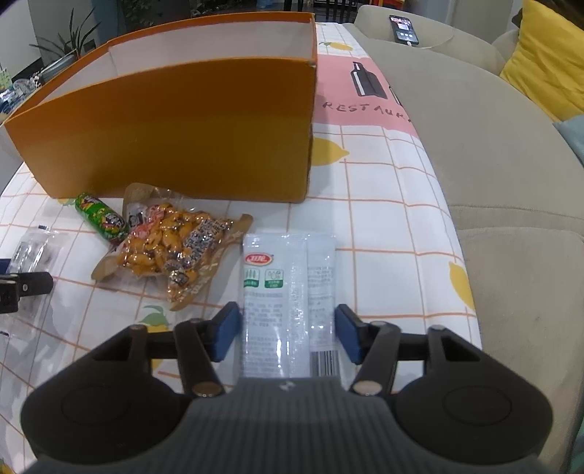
| estimated depth of the surface at 480,140 | 0.297 meters. |
| estimated depth of the surface at 434,302 | 0.166 meters. |
| the surface at 278,73 range from camera | 0.125 meters. |
| estimated depth of the surface at 221,115 | 0.148 meters. |
| the surface at 309,198 depth (from camera) | 0.215 meters. |
